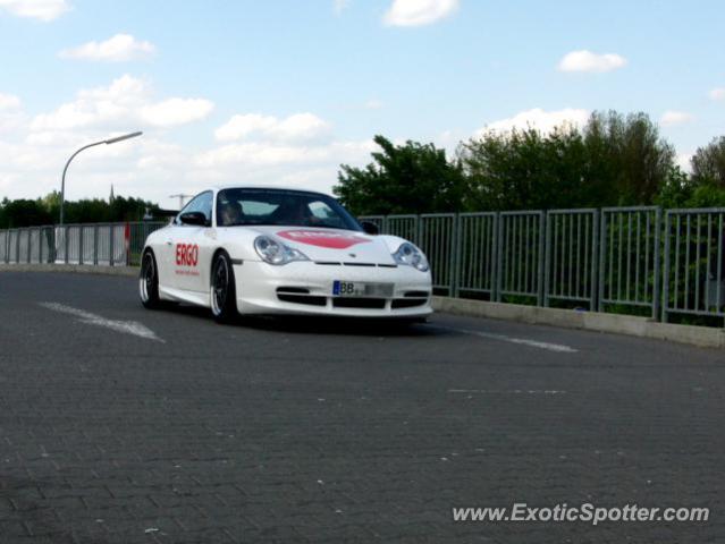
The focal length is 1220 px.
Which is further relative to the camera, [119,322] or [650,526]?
[119,322]

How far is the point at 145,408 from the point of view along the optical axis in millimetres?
6484

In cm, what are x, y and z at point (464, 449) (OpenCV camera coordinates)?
(47, 82, 560)

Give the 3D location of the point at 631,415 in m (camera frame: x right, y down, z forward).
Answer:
(1.52, 0.81, 6.92)

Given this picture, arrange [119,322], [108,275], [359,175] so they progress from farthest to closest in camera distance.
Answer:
[359,175] → [108,275] → [119,322]

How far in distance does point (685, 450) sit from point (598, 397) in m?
1.83

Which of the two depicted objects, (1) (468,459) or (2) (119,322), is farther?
(2) (119,322)

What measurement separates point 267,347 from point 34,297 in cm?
617

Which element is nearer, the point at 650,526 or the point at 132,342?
the point at 650,526

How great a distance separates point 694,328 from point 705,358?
1602 mm

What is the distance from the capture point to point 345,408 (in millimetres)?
6754

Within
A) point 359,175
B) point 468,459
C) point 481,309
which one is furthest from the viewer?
point 359,175

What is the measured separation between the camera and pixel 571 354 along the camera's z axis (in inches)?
411

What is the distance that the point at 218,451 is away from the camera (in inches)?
210

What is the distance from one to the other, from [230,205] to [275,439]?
7128 mm

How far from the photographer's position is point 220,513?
4.20 meters

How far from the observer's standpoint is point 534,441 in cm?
589

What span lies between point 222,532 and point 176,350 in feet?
18.0

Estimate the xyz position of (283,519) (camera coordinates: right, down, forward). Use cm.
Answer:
(-27, 84, 415)

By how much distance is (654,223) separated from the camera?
13797 mm

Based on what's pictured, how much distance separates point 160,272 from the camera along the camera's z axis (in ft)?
44.8

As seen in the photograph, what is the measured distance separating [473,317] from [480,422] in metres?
9.14

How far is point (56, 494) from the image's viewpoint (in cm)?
440
